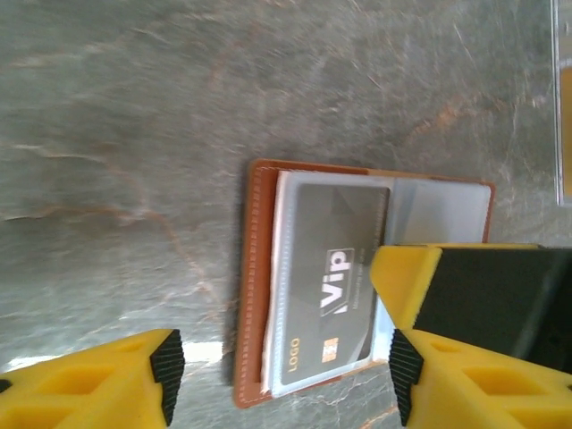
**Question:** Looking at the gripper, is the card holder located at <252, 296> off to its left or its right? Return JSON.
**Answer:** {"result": "left"}

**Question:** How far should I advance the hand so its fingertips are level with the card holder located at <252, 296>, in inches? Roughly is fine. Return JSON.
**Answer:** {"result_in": 2}

